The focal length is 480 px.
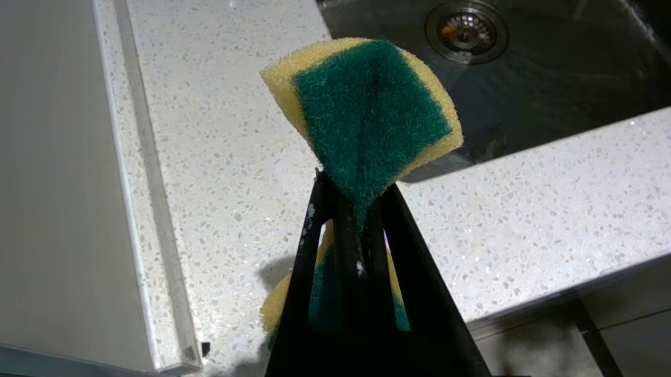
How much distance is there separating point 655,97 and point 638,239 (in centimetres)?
41.8

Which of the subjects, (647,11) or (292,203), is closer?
(292,203)

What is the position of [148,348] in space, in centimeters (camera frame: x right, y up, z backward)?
(-9.1, -7.7, -22.5)

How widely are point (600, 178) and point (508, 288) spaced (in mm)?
102

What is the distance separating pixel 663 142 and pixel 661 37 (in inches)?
16.51

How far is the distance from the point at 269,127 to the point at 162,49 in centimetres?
10.5

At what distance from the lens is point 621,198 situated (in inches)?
12.02

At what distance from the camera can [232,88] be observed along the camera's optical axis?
1.095 feet

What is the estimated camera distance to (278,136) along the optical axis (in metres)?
0.319

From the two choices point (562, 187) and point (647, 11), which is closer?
point (562, 187)

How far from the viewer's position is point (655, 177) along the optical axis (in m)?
0.314

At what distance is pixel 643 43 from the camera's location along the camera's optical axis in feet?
2.152

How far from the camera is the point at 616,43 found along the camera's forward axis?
2.155ft

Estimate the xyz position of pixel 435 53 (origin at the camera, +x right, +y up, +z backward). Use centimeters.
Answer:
(13.1, 18.0, -65.3)

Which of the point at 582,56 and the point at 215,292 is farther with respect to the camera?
the point at 582,56

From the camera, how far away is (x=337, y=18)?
68.5cm

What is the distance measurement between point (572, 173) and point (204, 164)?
0.235 metres

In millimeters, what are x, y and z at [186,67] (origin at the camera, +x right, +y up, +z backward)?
(-107, 86, -340)

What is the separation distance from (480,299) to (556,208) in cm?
7.9

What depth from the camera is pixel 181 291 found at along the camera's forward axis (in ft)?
0.861

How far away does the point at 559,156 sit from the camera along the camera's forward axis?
319mm
